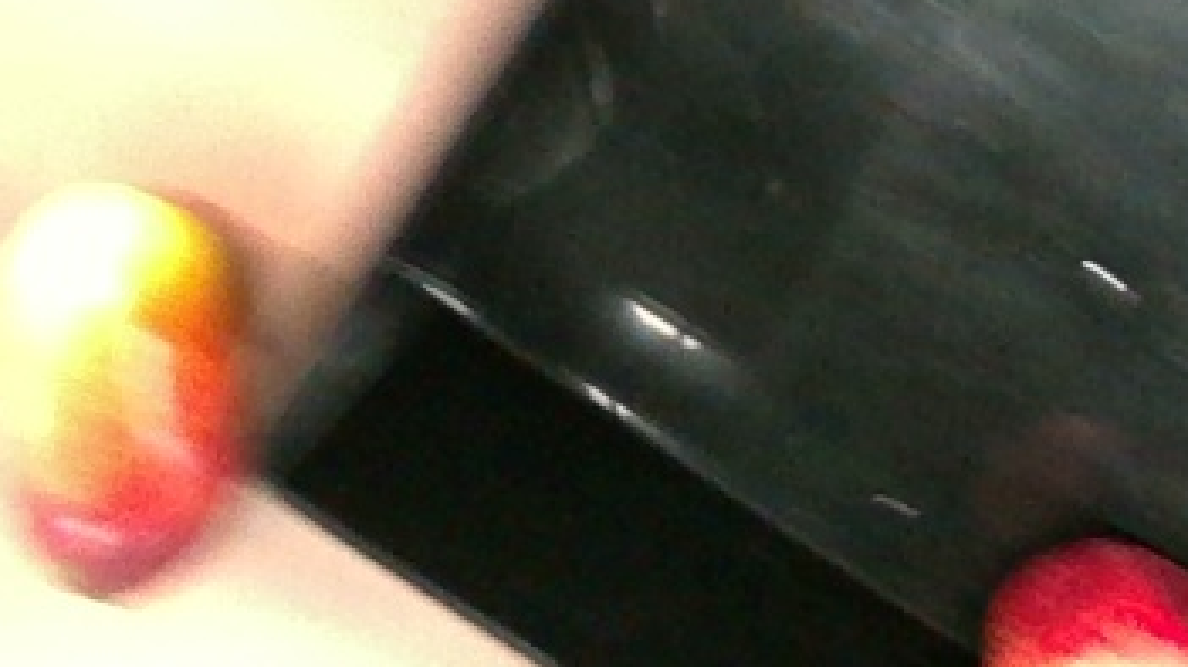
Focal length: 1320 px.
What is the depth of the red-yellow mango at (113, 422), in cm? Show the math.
True size ≈ 11.4 cm
Edge pixels: (113, 184), (113, 590)
Size in the image = 590 − 184 = 406 px
Depth = focal length × true size / size in the image = 1320 × 11.4 / 406 = 37.1 cm
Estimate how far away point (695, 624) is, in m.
0.323
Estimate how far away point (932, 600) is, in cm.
37.8
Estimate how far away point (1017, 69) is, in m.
0.323
